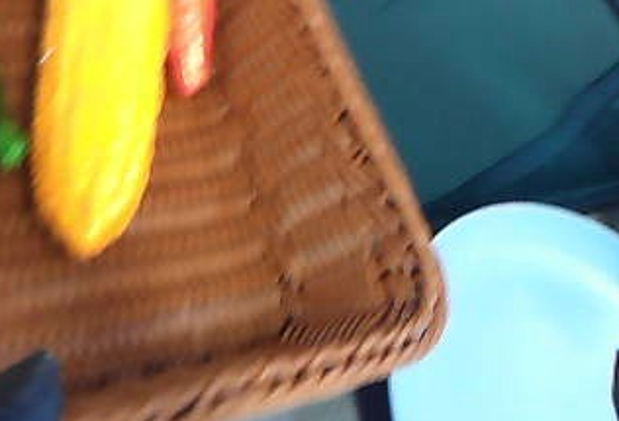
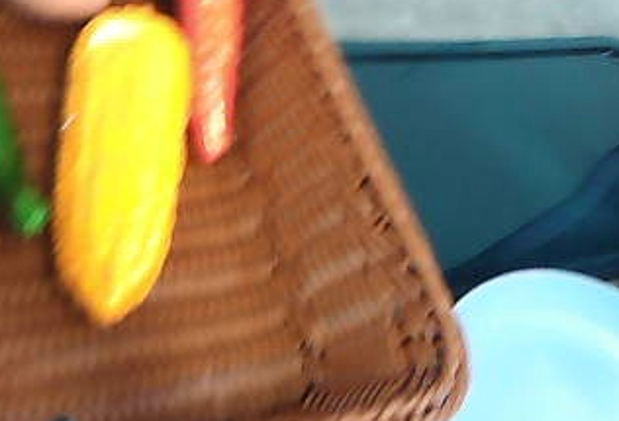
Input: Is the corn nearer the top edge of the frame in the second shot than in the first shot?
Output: no
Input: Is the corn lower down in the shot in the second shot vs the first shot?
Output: yes
